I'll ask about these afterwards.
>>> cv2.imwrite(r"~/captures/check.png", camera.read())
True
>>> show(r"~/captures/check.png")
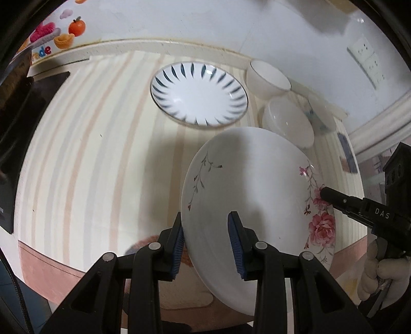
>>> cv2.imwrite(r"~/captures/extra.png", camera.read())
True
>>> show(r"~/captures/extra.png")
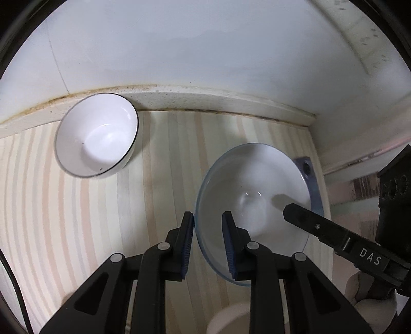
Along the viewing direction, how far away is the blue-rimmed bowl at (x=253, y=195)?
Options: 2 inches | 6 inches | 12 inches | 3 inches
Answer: 6 inches
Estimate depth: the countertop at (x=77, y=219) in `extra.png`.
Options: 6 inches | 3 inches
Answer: 6 inches
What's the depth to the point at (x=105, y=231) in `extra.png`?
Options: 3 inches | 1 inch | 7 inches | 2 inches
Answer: 7 inches
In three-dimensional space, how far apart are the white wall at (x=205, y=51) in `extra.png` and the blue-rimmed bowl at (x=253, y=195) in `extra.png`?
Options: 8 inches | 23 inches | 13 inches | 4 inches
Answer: 8 inches
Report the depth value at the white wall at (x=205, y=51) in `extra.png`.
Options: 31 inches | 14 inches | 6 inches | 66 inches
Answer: 6 inches
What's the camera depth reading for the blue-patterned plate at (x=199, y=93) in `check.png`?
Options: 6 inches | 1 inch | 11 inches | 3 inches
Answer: 11 inches
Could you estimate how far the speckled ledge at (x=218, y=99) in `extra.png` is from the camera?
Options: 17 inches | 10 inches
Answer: 10 inches
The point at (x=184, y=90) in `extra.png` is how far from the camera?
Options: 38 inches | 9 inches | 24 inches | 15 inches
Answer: 9 inches
